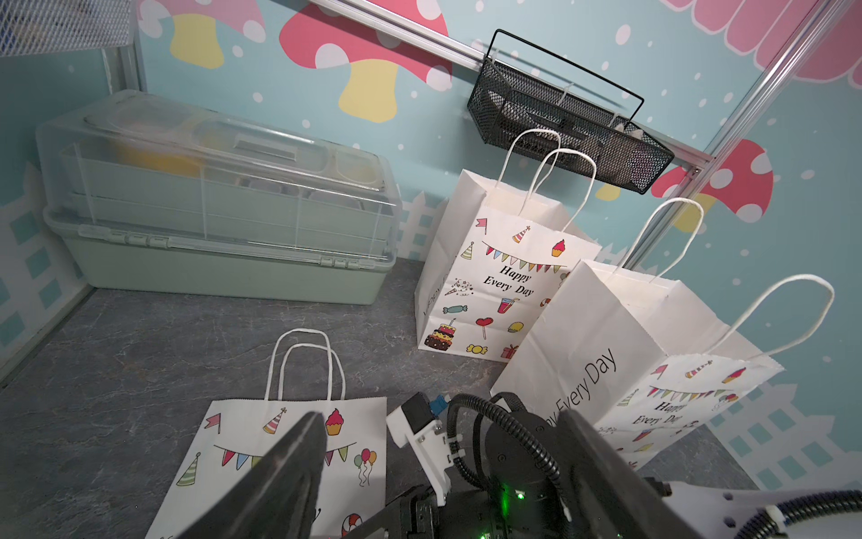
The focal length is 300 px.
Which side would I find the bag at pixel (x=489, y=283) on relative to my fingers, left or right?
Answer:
Right
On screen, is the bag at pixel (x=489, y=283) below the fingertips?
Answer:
No
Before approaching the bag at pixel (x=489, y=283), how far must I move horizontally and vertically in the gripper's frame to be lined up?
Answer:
8.5 centimetres to the right / 15.2 centimetres down
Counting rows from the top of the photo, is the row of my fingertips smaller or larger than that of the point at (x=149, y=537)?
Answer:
Smaller
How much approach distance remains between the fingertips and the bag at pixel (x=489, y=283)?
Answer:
34.1 centimetres
